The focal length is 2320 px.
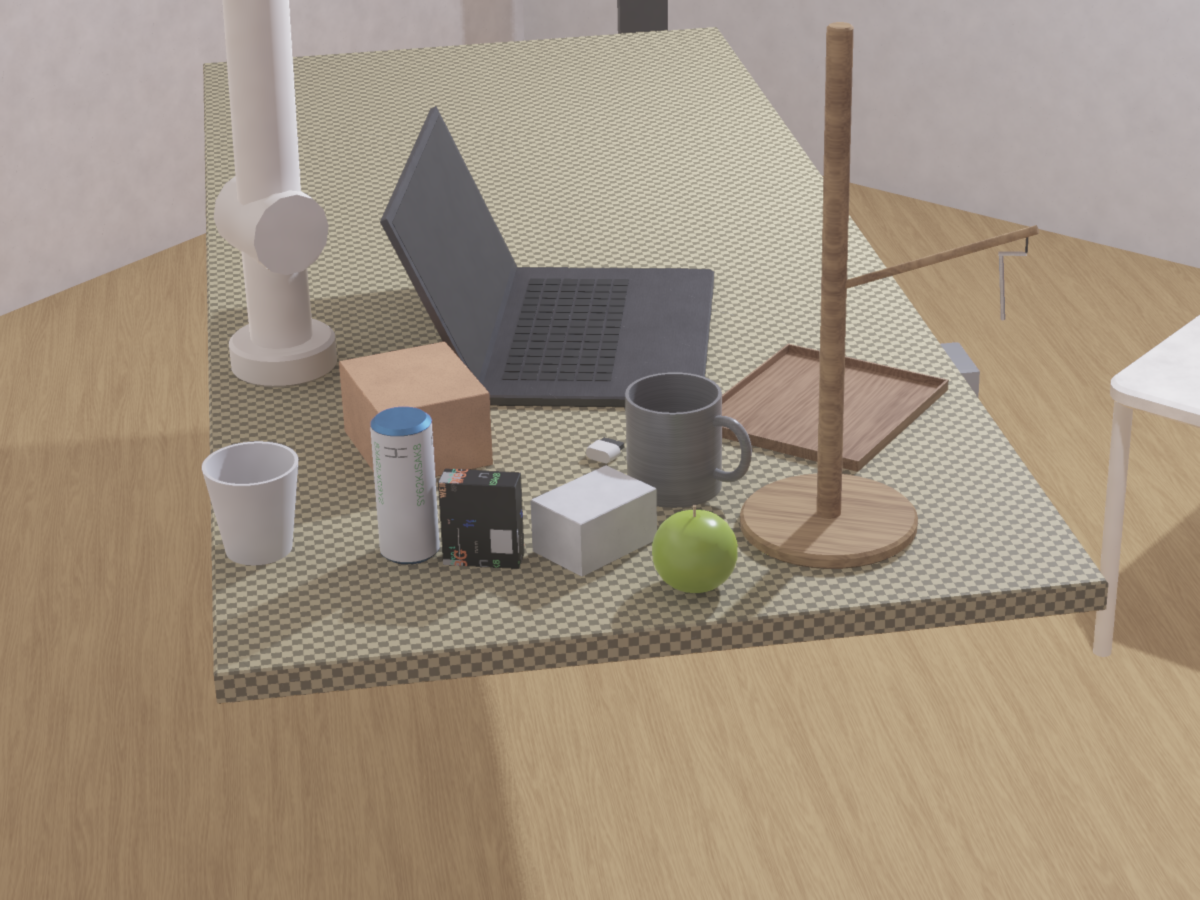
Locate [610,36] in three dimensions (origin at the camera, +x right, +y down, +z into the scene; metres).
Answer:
(0.016, -0.615, 3.443)

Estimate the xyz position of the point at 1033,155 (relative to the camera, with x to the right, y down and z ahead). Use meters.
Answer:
(0.951, -0.646, 5.081)

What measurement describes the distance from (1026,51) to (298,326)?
2979 mm

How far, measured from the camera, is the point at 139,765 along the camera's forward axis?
337.1 centimetres

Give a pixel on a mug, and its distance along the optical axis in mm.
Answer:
(680,438), 2100 mm

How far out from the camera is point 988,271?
4.934 meters

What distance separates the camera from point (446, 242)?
94.59 inches

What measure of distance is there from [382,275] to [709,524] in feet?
2.632

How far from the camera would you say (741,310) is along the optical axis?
2.530m

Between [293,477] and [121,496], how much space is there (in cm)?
216.2

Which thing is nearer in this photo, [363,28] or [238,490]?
[238,490]

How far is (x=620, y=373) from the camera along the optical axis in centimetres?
236.6

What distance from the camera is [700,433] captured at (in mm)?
2105

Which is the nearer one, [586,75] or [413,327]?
[413,327]

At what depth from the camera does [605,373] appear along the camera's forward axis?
93.09 inches

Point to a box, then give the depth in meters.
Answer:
[426, 390], 2.190 meters

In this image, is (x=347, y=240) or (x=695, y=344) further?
(x=347, y=240)

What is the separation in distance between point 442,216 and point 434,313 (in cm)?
17.1

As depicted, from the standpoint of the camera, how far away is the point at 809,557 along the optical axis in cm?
202.1
